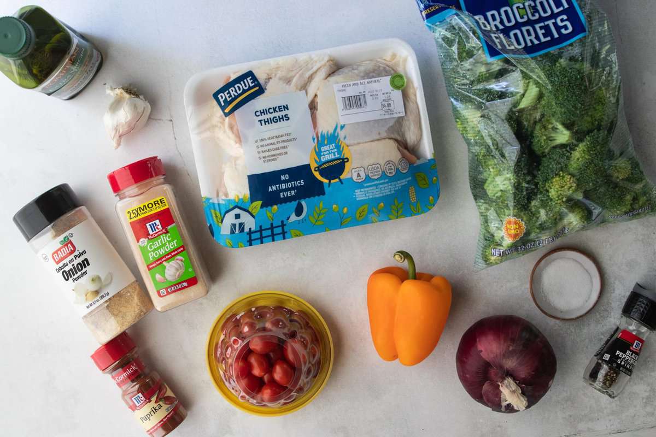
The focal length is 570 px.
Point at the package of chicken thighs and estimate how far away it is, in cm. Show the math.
Pixel: (312, 143)
Edges: (196, 163), (426, 122)
Apparent size = sqrt((426 - 196)^2 + (163 - 122)^2) = 234 px
True size ≈ 24.0 cm
Distance = focal length * true size / apparent size = 570 * 24.0 / 234 = 58.5 cm
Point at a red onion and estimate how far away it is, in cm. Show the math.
Pixel: (505, 364)
Edges: (463, 335), (546, 391)
Apparent size = sqrt((546 - 463)^2 + (391 - 335)^2) = 100 px
True size ≈ 10.1 cm
Distance = focal length * true size / apparent size = 570 * 10.1 / 100 = 57.6 cm
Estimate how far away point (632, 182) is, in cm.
55.7
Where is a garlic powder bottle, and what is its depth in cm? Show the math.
Pixel: (158, 234)
Edges: (132, 163), (184, 302)
Apparent size = sqrt((184 - 132)^2 + (302 - 163)^2) = 148 px
True size ≈ 15.1 cm
Distance = focal length * true size / apparent size = 570 * 15.1 / 148 = 58.2 cm
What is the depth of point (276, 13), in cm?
62.0
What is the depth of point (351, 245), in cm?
63.2
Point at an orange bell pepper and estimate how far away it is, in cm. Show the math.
Pixel: (406, 311)
Edges: (404, 252), (406, 364)
Apparent size = sqrt((406 - 404)^2 + (364 - 252)^2) = 112 px
True size ≈ 11.6 cm
Distance = focal length * true size / apparent size = 570 * 11.6 / 112 = 59.0 cm
